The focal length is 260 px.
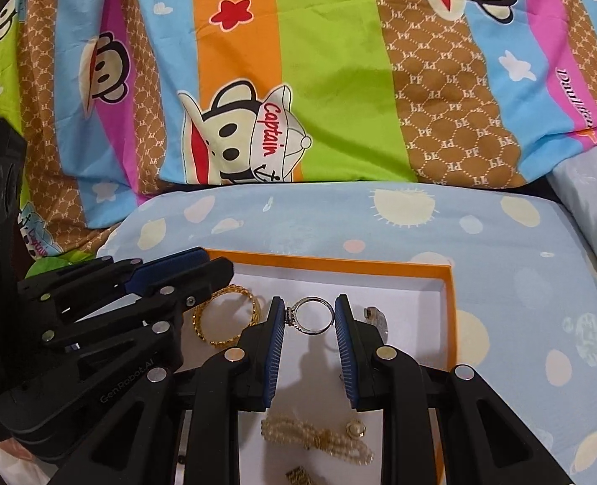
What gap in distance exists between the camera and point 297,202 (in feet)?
0.908

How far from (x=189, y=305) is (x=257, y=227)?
15.7 centimetres

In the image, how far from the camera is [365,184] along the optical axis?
0.272 m

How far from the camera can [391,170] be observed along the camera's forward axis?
0.295m

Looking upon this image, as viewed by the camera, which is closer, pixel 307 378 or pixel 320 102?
pixel 307 378

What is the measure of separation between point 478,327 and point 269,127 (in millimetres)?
343

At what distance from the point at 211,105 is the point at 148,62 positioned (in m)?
0.226

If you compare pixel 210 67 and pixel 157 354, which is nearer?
pixel 157 354

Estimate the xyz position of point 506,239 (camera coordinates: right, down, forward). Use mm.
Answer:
(191, -3, 182)

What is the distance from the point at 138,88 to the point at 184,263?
19.98 inches

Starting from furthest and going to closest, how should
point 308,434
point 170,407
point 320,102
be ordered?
point 320,102
point 308,434
point 170,407

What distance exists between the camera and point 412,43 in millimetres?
245

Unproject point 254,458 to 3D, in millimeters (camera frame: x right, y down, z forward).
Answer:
(-31, 139, 122)

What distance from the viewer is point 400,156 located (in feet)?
0.927

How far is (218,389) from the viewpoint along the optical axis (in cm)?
6.2

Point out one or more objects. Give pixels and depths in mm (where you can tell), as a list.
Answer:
- pearl bracelet [317,437]
- twisted gold bangle [227,316]
- stone setting [315,316]
- pale blue spotted bed cover [518,261]: 164 mm

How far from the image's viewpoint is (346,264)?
0.181 metres

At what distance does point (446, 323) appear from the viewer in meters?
0.143
